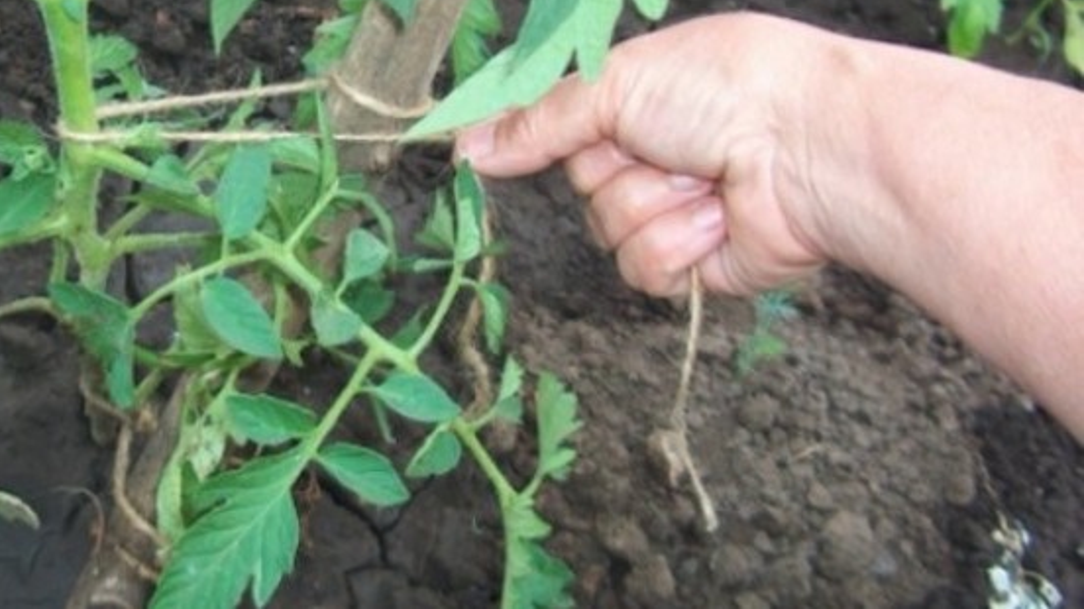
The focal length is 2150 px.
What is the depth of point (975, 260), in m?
0.748
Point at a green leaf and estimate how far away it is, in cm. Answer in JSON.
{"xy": [566, 38], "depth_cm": 65.1}
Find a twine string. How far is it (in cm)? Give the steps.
Pixel: (248, 97)
Edges: (55, 128), (433, 105)
Apparent size = √((433 − 55)² + (128 − 105)²) = 379 px
Real size ≈ 13.5 cm
Depth = focal length × real size ÷ apparent size = 2150 × 13.5 ÷ 379 = 76.6 cm
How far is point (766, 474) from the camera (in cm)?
96.6
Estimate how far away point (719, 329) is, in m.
1.028
